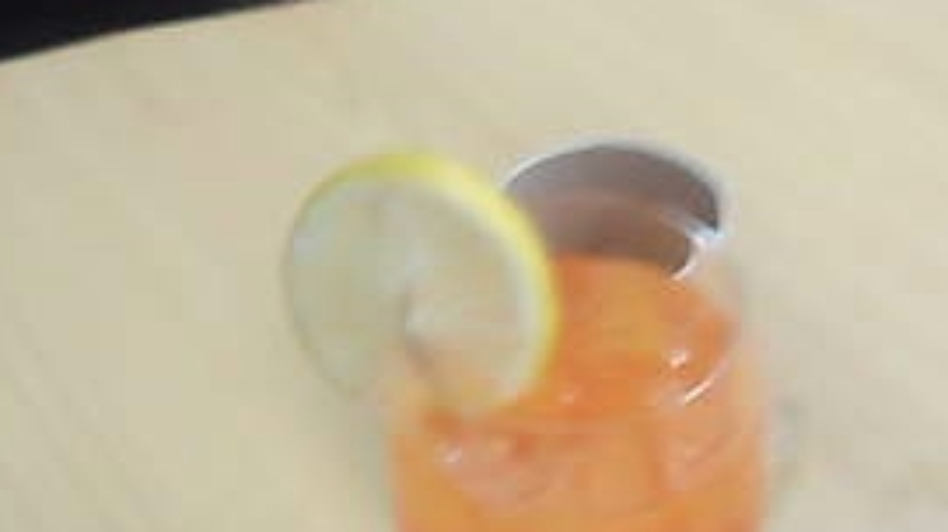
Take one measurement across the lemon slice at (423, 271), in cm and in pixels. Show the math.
Actual size: about 4.0 cm
Edges: (406, 365), (445, 159)
Size in the image = sqrt((445 - 406)^2 + (365 - 159)^2) = 210 px
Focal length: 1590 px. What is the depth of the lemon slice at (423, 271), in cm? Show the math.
Distance from the camera = focal length * actual size / size in the image = 1590 * 4.0 / 210 = 30.3 cm
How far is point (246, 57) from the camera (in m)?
0.72
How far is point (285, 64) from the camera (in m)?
0.71
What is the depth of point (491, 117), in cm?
67.6
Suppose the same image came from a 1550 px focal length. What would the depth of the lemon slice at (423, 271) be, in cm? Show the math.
Distance from the camera = focal length * actual size / size in the image = 1550 * 4.0 / 210 = 29.5 cm
